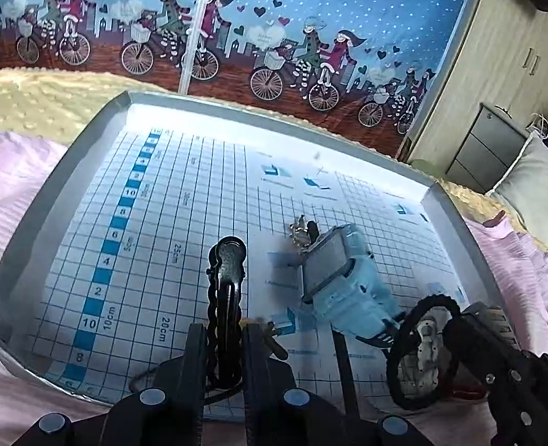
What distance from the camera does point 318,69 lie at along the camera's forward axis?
2.770 ft

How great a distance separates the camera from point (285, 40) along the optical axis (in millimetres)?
779

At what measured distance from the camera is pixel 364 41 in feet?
2.62

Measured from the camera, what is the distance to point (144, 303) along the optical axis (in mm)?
155

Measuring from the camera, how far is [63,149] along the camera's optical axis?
0.20 meters

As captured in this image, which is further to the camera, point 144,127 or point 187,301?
point 144,127

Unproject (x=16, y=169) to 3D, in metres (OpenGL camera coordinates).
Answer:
(-0.164, 0.040, -0.162)

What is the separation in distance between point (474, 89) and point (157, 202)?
1250 mm

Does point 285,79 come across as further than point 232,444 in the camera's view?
Yes

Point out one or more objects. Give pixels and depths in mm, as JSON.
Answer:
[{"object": "black hair clip", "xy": [224, 296], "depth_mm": 117}, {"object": "tray", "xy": [35, 231], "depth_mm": 136}]

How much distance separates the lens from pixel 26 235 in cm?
12.7

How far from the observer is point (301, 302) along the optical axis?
7.61 inches

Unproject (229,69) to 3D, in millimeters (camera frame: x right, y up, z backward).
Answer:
(-109, 422, -820)

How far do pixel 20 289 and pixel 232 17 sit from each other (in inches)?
32.49

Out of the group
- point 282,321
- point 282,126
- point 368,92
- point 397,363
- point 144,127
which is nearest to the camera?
point 397,363

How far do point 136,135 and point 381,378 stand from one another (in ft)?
0.86

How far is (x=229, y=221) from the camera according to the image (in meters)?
0.22

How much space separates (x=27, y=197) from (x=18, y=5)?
0.91 meters
